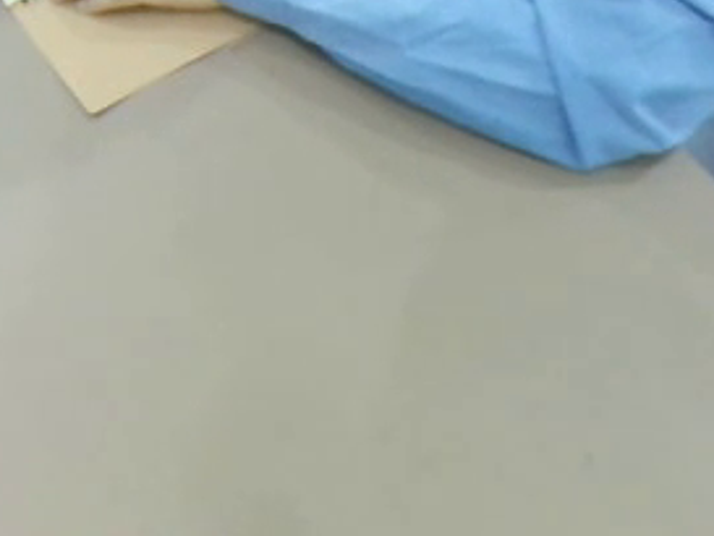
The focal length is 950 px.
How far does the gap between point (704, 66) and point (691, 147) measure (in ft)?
4.159

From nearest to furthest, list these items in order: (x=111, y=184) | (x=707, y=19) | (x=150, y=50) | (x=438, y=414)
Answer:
1. (x=438, y=414)
2. (x=707, y=19)
3. (x=111, y=184)
4. (x=150, y=50)

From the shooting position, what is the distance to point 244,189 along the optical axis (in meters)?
0.576

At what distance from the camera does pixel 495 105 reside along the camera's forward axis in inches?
22.57

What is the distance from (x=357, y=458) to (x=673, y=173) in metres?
0.283

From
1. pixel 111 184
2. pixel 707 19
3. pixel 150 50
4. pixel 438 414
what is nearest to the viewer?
pixel 438 414

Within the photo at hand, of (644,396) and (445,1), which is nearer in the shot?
(644,396)

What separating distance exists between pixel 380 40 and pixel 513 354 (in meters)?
0.212

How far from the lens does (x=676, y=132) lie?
1.882ft

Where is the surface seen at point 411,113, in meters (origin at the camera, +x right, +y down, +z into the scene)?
(0.033, -0.100, 0.610)

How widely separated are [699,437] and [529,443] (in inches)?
3.90

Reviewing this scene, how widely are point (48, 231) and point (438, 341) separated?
0.244 meters

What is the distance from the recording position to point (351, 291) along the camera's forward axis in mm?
542

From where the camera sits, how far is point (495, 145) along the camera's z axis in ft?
1.966

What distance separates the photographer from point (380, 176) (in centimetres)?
58.3

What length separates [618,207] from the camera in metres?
0.579

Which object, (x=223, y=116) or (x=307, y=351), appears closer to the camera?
(x=307, y=351)

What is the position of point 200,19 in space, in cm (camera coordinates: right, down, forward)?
(-11.2, -17.4, 64.8)

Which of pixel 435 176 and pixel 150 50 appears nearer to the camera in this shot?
pixel 435 176

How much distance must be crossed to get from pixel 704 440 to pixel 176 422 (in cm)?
29.2

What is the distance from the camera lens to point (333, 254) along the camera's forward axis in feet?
1.817

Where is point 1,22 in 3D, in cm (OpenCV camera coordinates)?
(-26.3, -18.4, 65.2)

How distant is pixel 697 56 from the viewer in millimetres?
545
